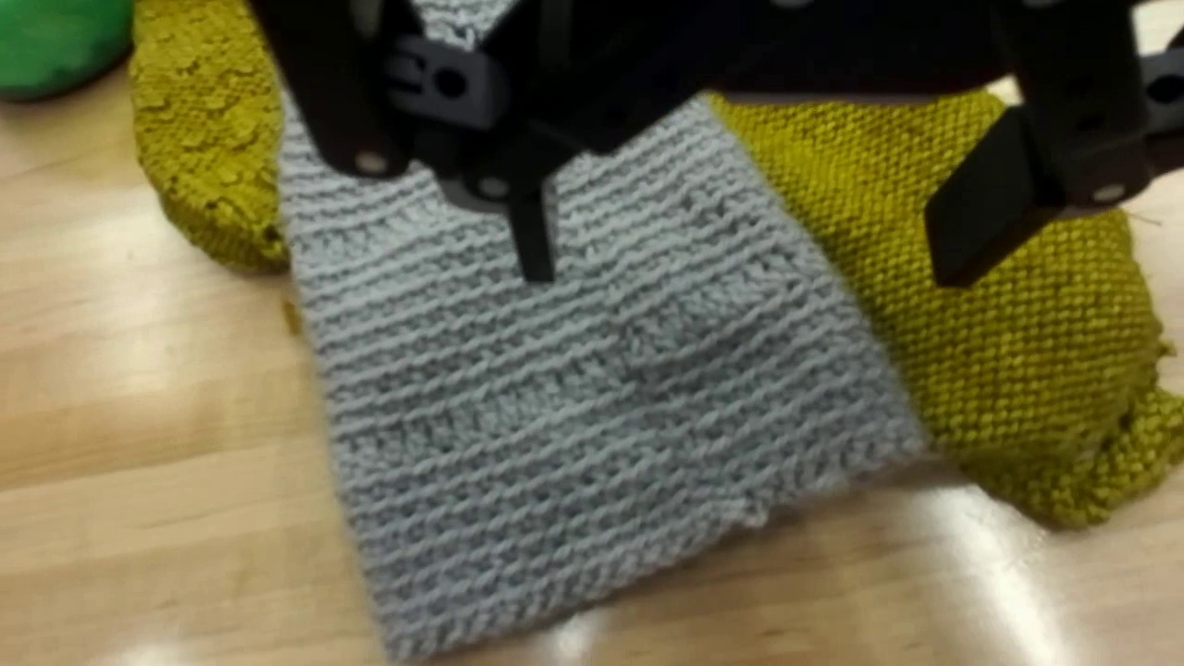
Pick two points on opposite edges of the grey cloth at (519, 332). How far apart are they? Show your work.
True size: about 13.6 cm
Edges: (324, 392), (813, 243)
Apparent size = sqrt((813 - 324)^2 + (392 - 243)^2) = 511 px
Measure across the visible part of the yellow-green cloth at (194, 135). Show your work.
True size: about 4.8 cm
Edges: (136, 138), (278, 132)
Apparent size = sqrt((278 - 136)^2 + (138 - 132)^2) = 142 px
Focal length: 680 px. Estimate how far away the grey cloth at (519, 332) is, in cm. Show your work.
Distance from the camera = focal length * true size / apparent size = 680 * 13.6 / 511 = 18.1 cm
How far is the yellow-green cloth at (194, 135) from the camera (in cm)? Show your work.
Distance from the camera = focal length * true size / apparent size = 680 * 4.8 / 142 = 23.0 cm
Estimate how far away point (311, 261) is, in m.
0.195
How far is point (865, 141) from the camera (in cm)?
19.6
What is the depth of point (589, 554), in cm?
17.1
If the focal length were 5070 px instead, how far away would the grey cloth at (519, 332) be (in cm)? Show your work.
Distance from the camera = focal length * true size / apparent size = 5070 * 13.6 / 511 = 134.9 cm
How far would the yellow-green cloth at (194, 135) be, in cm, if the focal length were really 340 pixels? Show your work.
Distance from the camera = focal length * true size / apparent size = 340 * 4.8 / 142 = 11.5 cm
